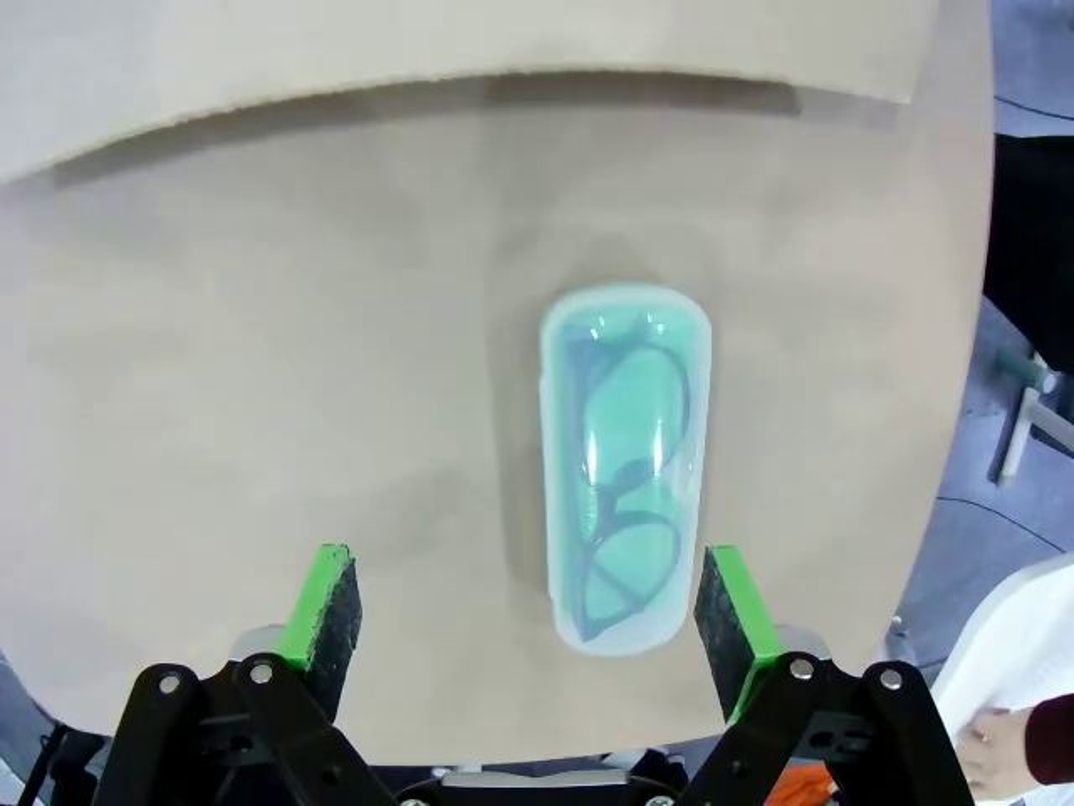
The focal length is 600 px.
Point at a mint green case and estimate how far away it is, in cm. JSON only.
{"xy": [625, 348], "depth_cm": 20.8}
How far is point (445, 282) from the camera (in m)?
0.21
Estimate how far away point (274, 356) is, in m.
0.22
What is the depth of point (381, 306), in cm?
21.5
